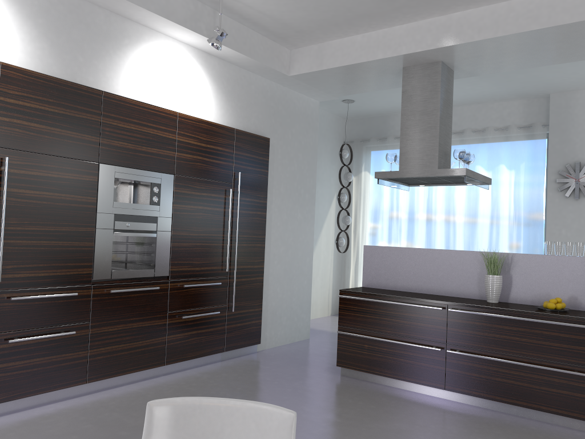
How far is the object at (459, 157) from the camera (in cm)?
516.1
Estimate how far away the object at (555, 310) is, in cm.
416.2
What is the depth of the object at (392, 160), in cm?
556.4
